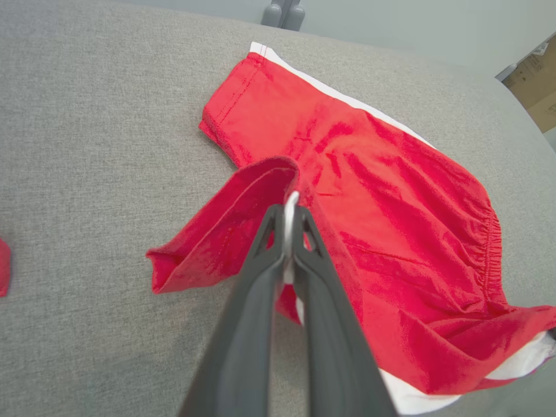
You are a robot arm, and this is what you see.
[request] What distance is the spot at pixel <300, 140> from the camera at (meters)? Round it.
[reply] approx. 0.27 m
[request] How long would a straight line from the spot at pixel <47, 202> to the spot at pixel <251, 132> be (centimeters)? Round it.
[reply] approx. 16 cm
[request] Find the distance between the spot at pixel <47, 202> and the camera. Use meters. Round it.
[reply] approx. 0.18 m
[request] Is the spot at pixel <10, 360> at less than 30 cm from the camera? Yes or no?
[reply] yes
